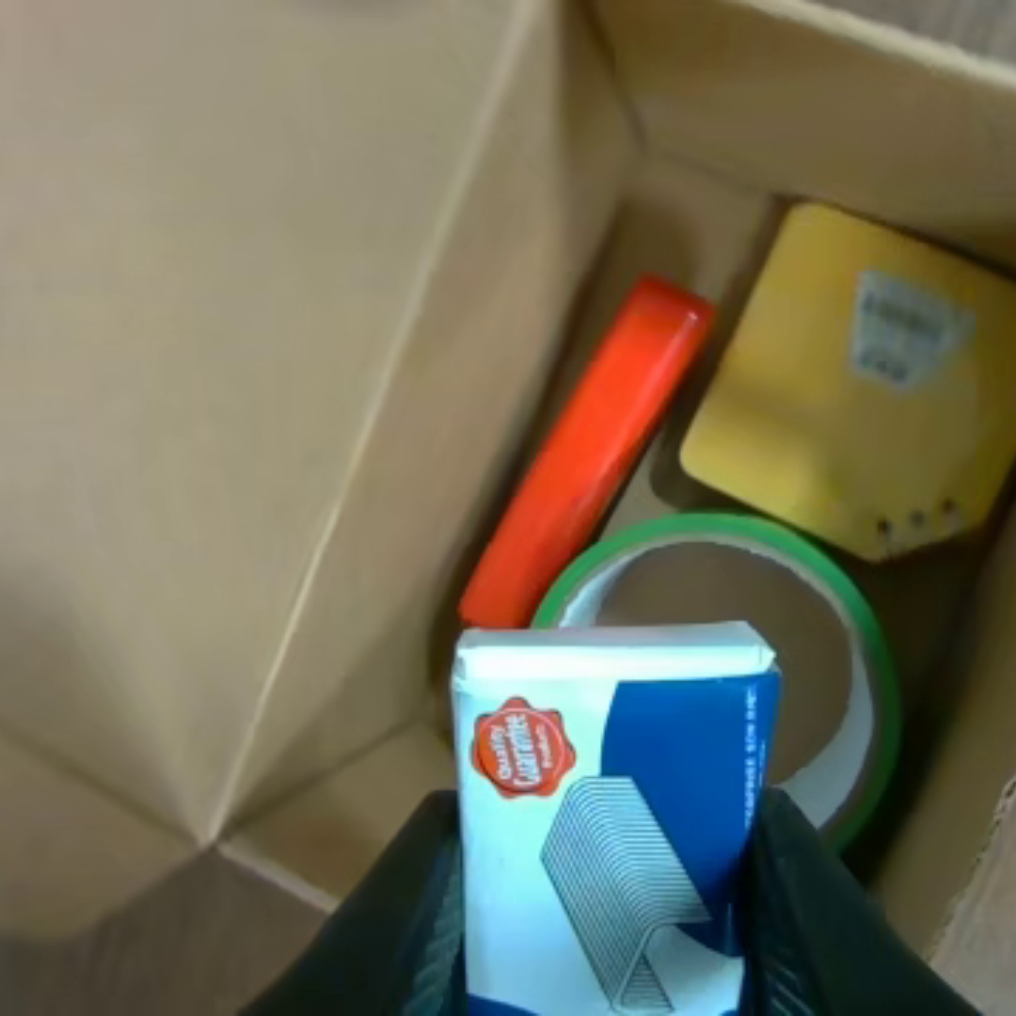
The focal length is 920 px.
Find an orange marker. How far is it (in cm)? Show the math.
Location: (656, 337)
Endpoints: (548, 440), (621, 482)
Apparent span = sqrt((621 - 548)^2 + (482 - 440)^2) = 84 px
Actual span: about 2.2 cm
Distance = focal length * actual span / apparent span = 920 * 2.2 / 84 = 24.1 cm
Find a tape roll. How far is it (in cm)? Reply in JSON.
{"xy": [836, 780], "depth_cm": 21.2}
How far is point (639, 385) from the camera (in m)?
0.23
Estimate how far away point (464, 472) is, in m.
0.23
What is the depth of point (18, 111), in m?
0.19
